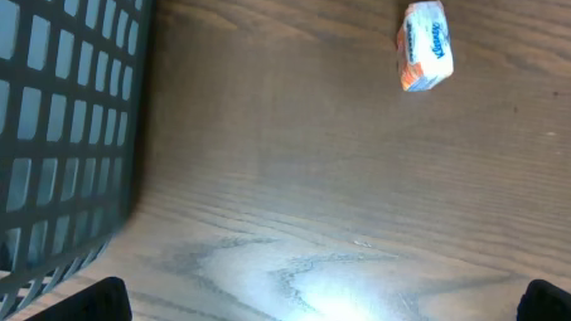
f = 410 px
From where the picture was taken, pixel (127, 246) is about 38.7 centimeters away.
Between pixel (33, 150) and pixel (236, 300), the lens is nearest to pixel (33, 150).
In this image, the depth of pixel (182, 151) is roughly 38.2 centimeters.
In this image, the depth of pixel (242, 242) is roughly 37.4 centimeters.
